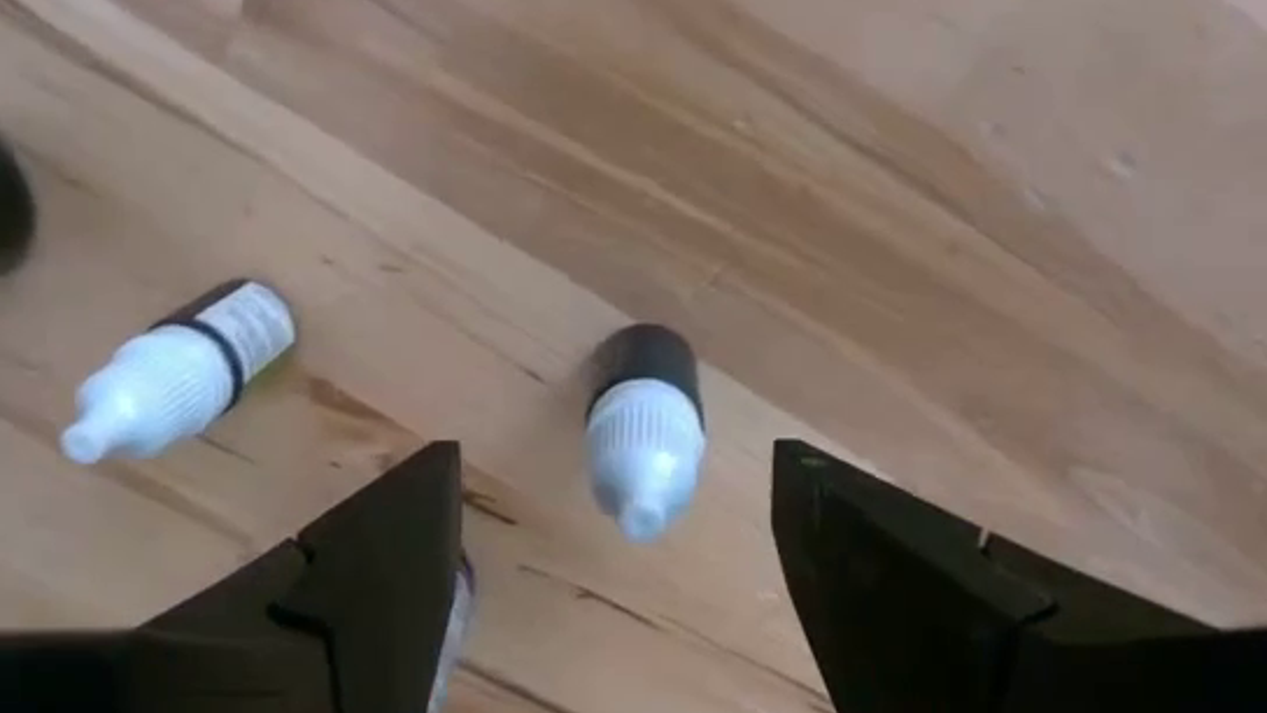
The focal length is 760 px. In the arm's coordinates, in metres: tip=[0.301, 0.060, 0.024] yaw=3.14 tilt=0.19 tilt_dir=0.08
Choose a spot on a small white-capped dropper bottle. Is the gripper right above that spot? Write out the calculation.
Small white-capped dropper bottle: pixel (636, 425)
Going straight down, the gripper lands at: (625, 468)
Offset right in the picture ≈ 0.001 m
Offset up in the picture ≈ 0.007 m
Picture right, in the arm's axes = (cos(yaw), sin(yaw)) = (cos(3.14), sin(3.14)) = (-1.000, 0.002)
Picture up, in the arm's axes = (-sin(yaw), cos(yaw)) = (-0.002, -1.000)
Move = offset right * picture right + offset up * picture up = 0.001 * (-1.000, 0.002) + 0.007 * (-0.002, -1.000) = (-0.001, -0.007) m
Goal = tip + move = (0.301, 0.060) + (-0.001, -0.007) = (0.300, 0.053) m
Distance to move = sqrt((-0.001)^2 + (-0.007)^2) = 0.007 m
Lined up (within 0.02 m)? 0.007 < 0.02, so yes
